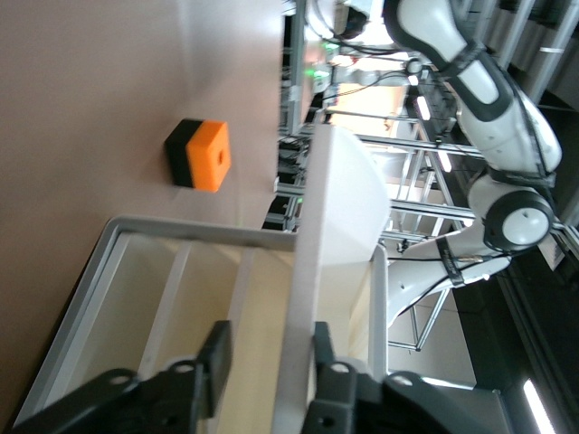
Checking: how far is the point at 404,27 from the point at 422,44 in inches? 1.3 inches.
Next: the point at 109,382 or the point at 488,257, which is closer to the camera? The point at 109,382.
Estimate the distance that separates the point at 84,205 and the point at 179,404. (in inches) 11.6 inches.
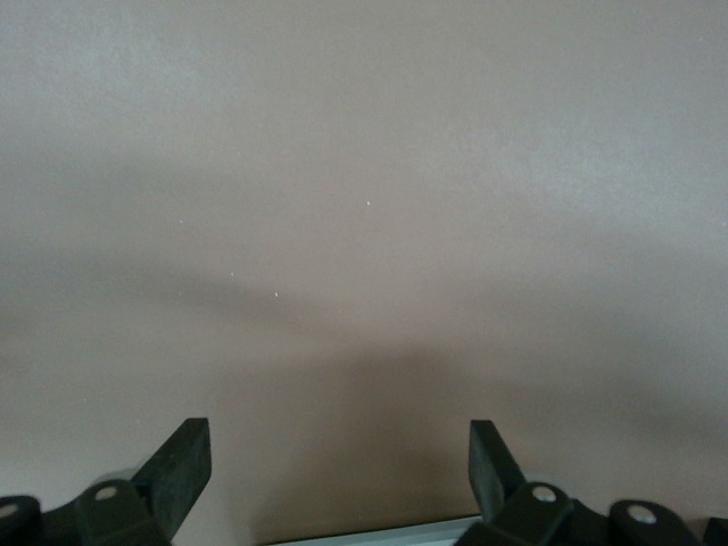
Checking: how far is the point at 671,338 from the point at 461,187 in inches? 8.2 inches.
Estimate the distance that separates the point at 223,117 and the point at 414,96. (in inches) 5.2 inches.
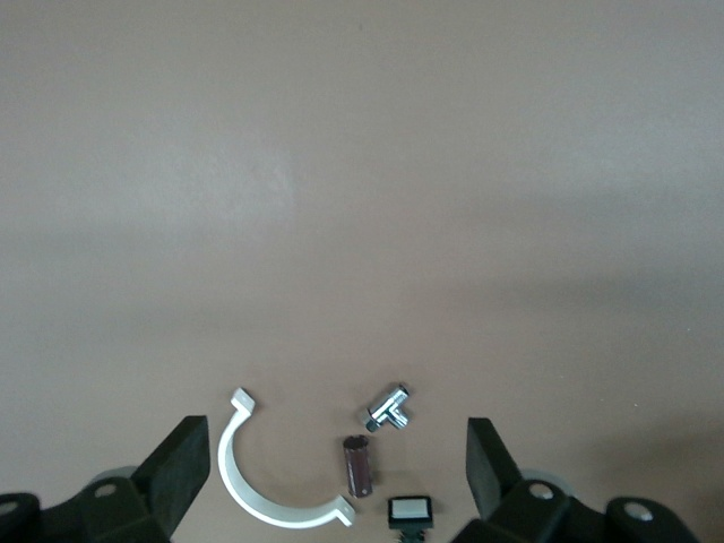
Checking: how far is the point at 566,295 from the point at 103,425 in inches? 21.8 inches.
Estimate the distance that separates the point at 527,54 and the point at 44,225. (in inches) 21.3 inches.
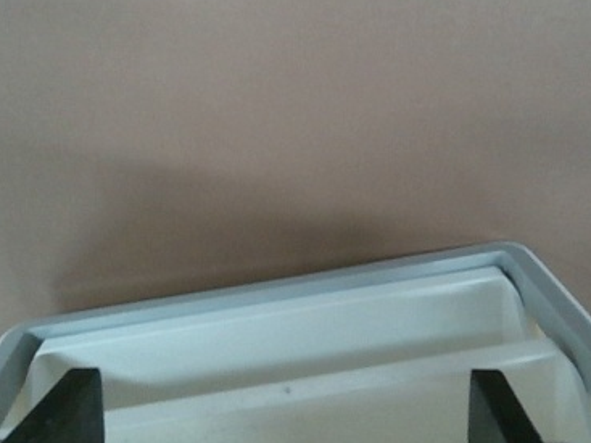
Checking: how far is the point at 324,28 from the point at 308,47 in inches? 0.5 inches.
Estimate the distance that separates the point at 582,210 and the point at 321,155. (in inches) 5.8 inches.
